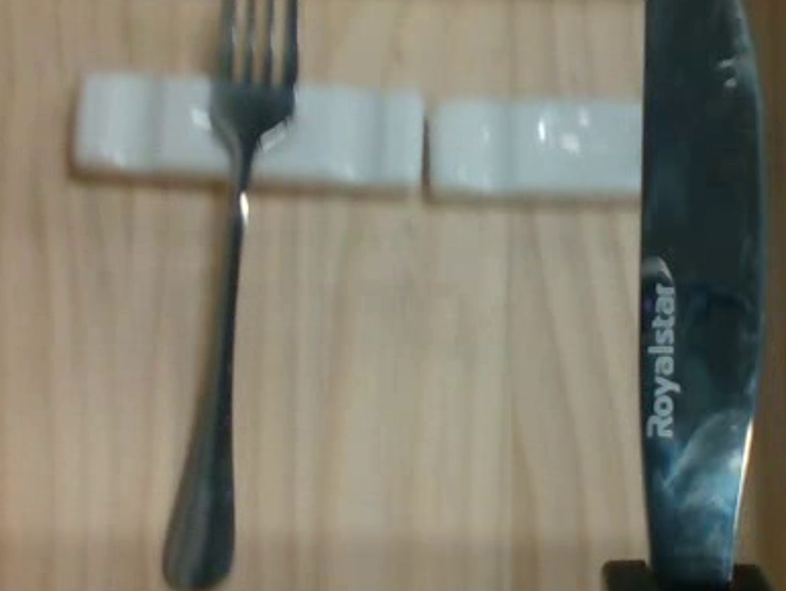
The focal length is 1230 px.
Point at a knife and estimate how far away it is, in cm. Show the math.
Pixel: (701, 288)
Edge pixels: (642, 255), (764, 255)
Size in the image = 764 − 642 = 122 px
Physical size ≈ 1.7 cm
Distance from the camera = focal length × physical size ÷ size in the image = 1230 × 1.7 ÷ 122 = 17.1 cm
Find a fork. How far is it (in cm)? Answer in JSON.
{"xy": [233, 249], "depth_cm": 41.0}
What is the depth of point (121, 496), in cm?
39.8
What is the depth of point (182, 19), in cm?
43.3
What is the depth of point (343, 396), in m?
0.409
